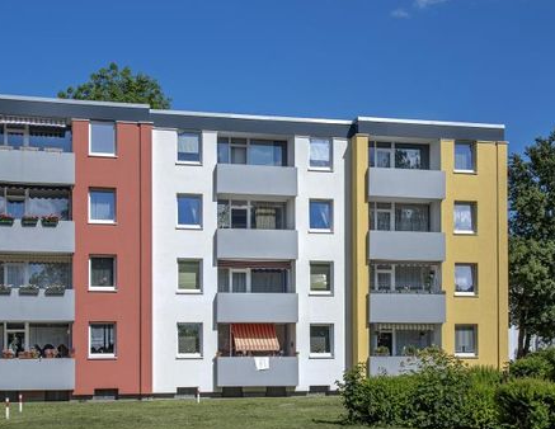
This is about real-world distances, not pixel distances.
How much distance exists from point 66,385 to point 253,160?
498 inches

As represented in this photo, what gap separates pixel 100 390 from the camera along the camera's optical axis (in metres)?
40.8

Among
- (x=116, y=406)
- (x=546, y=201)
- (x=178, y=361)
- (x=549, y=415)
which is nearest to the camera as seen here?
(x=549, y=415)

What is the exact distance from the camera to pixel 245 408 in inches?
1297

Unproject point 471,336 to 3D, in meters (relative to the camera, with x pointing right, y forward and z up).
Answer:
(8.95, 45.58, -5.64)

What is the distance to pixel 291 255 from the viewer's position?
43.4m

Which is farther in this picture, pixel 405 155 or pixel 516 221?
pixel 516 221

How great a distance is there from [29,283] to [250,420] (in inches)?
663

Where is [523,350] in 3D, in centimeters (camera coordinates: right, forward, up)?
(1409, 5656, -781)

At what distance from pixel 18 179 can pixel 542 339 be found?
104 ft

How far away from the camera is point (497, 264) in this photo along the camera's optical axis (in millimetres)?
45951

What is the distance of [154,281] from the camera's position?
138 ft

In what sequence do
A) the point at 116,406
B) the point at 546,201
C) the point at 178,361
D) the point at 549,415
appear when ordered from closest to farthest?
the point at 549,415, the point at 116,406, the point at 178,361, the point at 546,201

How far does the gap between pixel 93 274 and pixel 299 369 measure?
32.0 feet

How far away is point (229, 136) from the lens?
143ft

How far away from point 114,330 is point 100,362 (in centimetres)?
143

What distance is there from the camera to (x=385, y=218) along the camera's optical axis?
45.5 m

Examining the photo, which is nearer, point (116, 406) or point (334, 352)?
point (116, 406)

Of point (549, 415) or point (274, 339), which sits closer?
point (549, 415)

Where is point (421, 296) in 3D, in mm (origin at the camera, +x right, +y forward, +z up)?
(6386, 44094, -3644)

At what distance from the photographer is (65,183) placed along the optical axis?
40545 mm

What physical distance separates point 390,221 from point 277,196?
5667mm

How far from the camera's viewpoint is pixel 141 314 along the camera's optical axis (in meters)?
41.4
